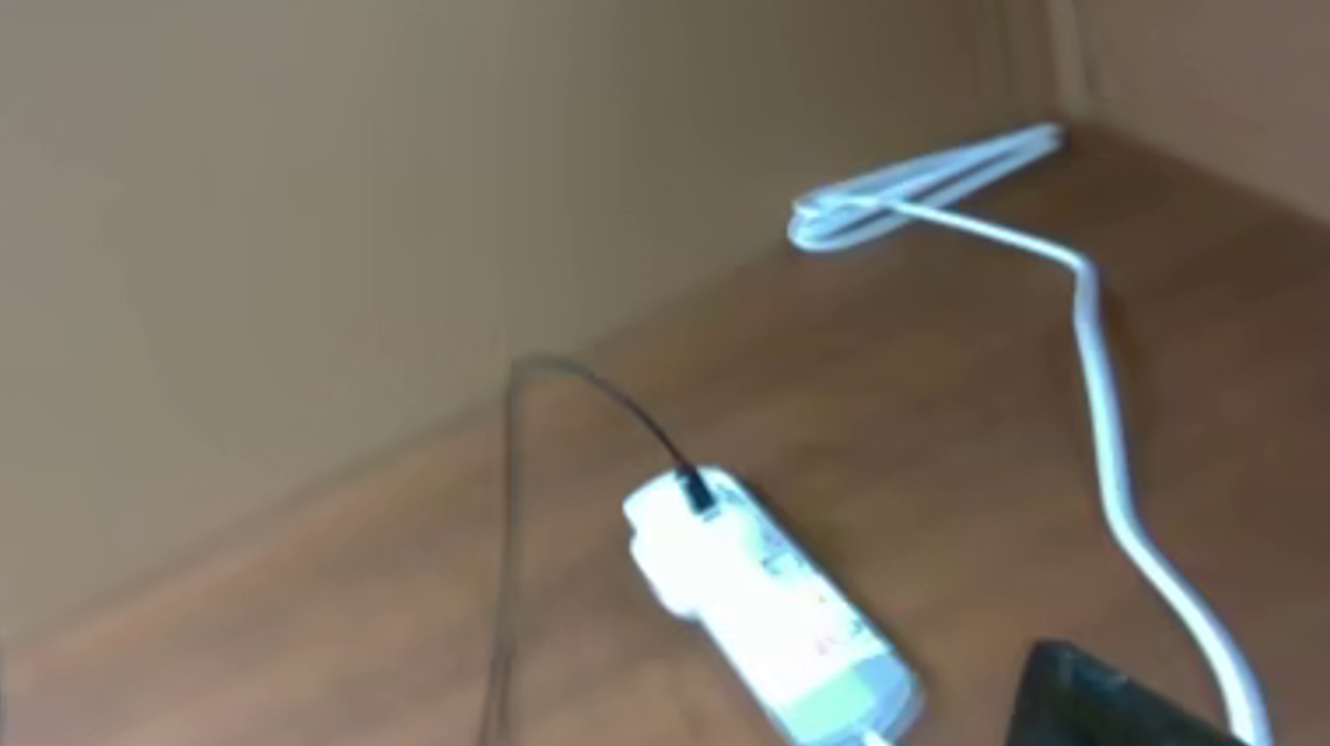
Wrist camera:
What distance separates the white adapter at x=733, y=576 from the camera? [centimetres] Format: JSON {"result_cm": 60.5}
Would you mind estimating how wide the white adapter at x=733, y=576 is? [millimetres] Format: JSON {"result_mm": 66}
